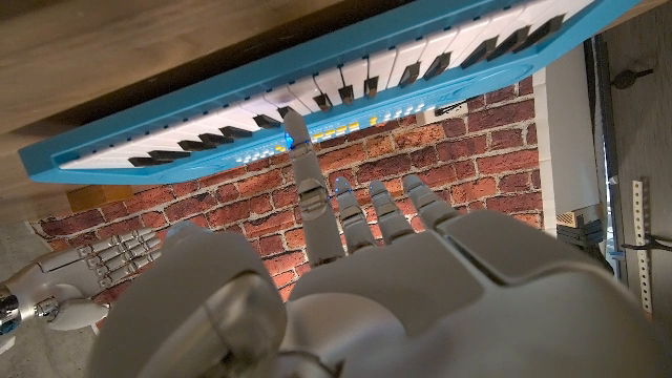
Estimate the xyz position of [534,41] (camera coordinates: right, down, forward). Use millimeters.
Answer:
(138, -95, 158)

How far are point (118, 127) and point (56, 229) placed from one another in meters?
1.128

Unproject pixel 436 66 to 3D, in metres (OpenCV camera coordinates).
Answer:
(0.078, -0.087, 0.173)

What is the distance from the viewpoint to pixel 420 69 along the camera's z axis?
0.565 feet

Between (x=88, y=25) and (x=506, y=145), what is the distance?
960 mm

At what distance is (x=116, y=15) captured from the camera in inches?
3.84

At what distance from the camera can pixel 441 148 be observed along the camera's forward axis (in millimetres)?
792

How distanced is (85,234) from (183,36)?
1167mm

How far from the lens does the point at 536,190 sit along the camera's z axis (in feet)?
2.522

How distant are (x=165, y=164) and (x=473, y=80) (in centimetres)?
29.8

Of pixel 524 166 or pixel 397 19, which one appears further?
pixel 524 166

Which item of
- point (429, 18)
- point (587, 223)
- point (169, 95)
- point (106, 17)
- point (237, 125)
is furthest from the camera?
point (587, 223)

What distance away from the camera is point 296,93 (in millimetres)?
158

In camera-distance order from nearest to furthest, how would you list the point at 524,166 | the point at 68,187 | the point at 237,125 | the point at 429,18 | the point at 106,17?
the point at 106,17 → the point at 429,18 → the point at 237,125 → the point at 68,187 → the point at 524,166

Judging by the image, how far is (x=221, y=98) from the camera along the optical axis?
15.2 centimetres

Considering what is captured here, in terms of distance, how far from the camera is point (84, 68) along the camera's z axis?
0.407 feet

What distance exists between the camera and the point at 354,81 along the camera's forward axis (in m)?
0.160

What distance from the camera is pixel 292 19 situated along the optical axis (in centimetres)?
13.1

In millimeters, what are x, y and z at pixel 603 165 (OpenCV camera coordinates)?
(1637, -164, 1404)

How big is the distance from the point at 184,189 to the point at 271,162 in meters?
0.347

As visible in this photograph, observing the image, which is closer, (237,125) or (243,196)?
(237,125)

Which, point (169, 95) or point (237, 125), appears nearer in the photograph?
point (169, 95)

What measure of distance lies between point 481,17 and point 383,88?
77mm
